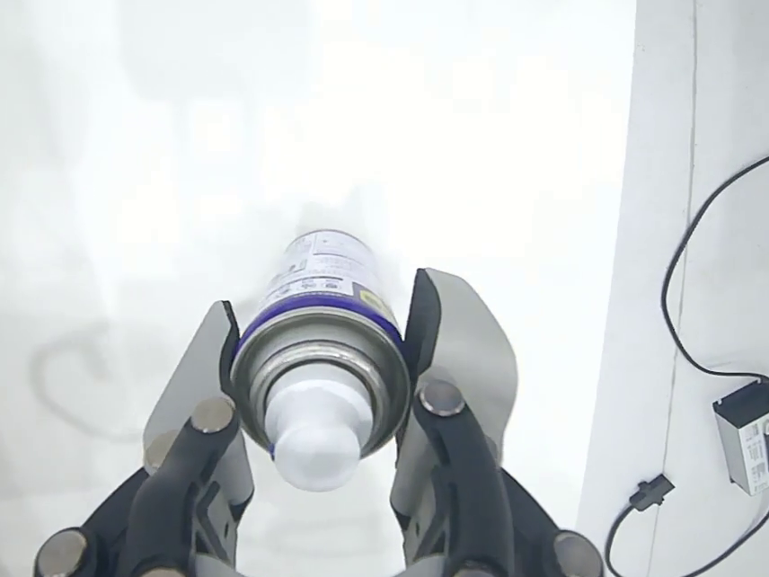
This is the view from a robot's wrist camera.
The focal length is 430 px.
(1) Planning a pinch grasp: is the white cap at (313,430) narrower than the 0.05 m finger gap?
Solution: yes
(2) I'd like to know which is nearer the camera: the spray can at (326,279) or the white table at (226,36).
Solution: the spray can
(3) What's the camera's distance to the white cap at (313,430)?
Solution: 7.7 cm
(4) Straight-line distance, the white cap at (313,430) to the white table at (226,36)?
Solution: 14.7 cm
